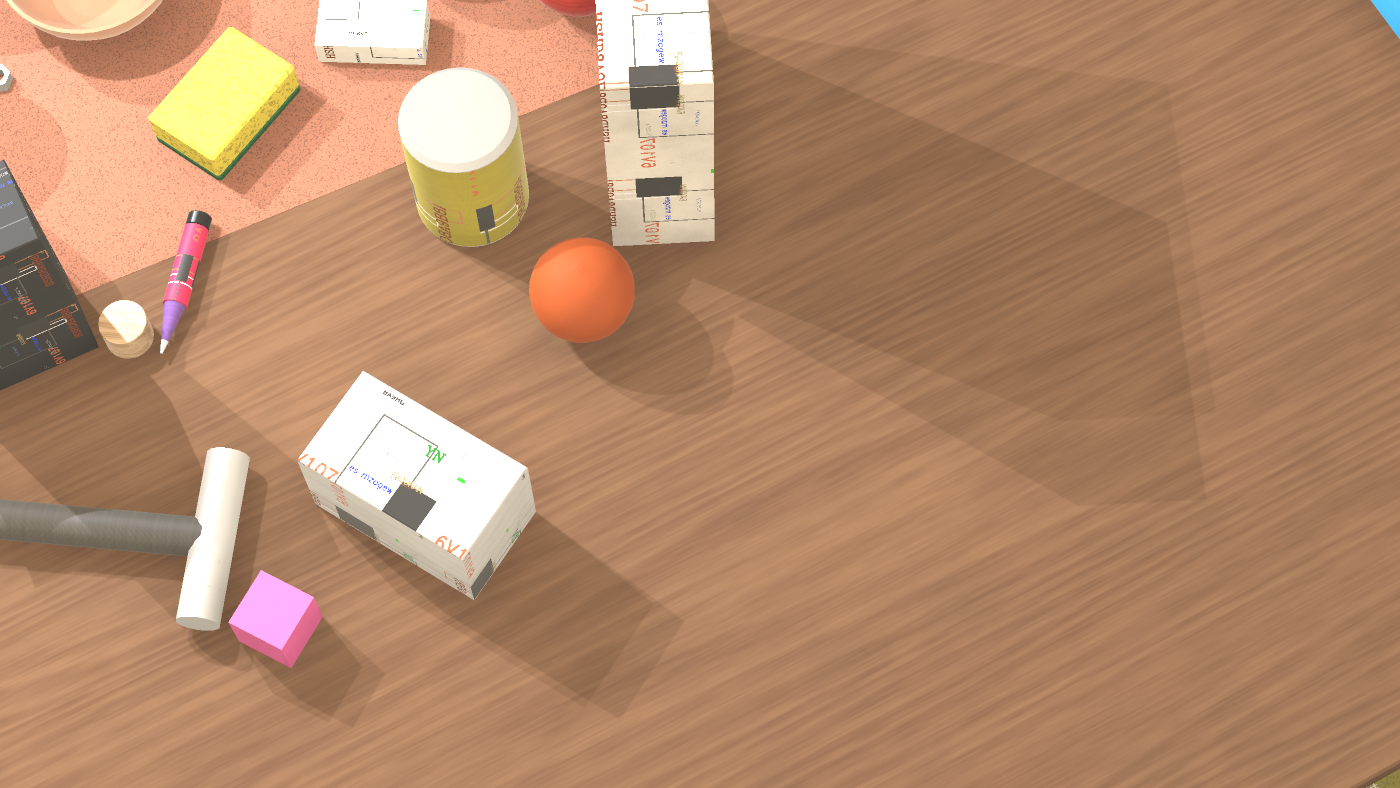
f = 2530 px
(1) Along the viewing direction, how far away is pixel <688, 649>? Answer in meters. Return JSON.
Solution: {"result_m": 1.54}
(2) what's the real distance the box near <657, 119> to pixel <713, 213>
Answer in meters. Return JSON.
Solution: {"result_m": 0.13}
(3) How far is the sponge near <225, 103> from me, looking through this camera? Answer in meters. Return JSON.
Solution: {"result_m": 1.65}
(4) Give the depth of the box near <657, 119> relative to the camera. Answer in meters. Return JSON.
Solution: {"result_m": 1.49}
